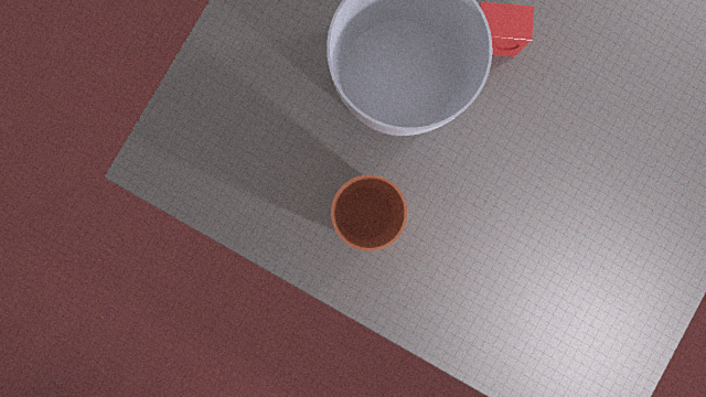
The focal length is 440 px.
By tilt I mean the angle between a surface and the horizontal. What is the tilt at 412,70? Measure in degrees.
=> 0°
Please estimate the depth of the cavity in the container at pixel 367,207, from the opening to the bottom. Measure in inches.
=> 5.6 inches
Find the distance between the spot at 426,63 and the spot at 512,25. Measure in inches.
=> 5.7 inches
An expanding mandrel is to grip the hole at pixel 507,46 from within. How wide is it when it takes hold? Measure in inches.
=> 1.4 inches
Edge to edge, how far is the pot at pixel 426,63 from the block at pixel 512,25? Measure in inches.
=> 0.3 inches
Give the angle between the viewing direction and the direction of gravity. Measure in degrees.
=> 2°
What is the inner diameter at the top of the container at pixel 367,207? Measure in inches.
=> 3.8 inches
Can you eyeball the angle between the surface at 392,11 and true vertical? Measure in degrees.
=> 11°
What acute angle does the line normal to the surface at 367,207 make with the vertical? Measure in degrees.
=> 0°
